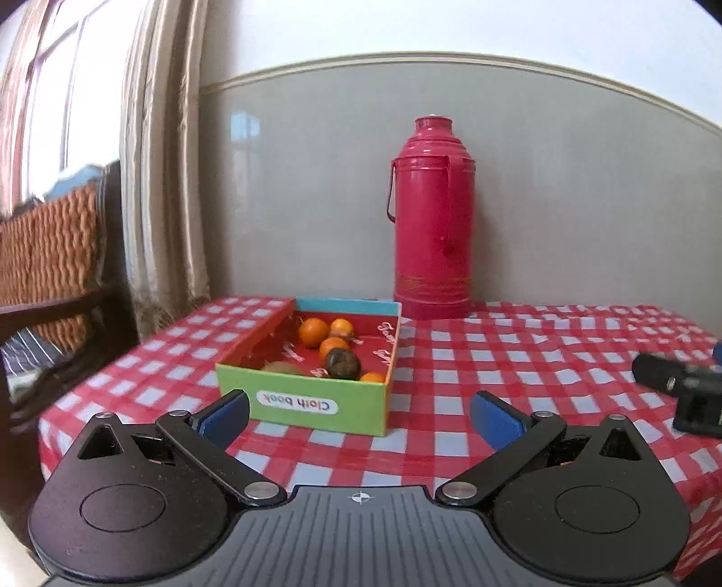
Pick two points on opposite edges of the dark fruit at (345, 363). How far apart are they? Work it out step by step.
Physical span ≈ 4.1 cm
Edges: (325, 362), (360, 365)
Span in the image = √((360 − 325)² + (365 − 362)²) = 35 px
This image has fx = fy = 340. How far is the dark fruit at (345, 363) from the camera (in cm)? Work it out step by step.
Depth = focal length × physical span / span in the image = 340 × 4.1 / 35 = 39.8 cm
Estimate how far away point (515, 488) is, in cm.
5.8
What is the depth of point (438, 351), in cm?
47.2
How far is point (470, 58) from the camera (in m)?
0.548
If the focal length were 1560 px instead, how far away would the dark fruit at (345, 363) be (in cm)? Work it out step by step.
Depth = focal length × physical span / span in the image = 1560 × 4.1 / 35 = 182.7 cm
